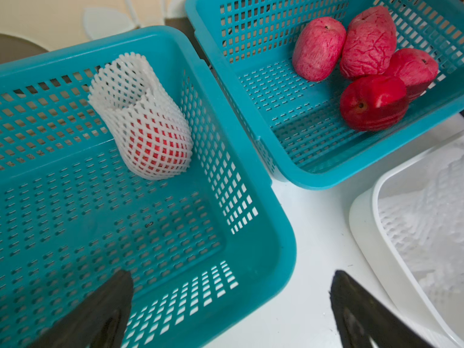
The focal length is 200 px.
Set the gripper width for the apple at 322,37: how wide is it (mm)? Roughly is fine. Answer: Looks like 66 mm.
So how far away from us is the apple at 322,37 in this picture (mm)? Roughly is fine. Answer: Depth: 284 mm.
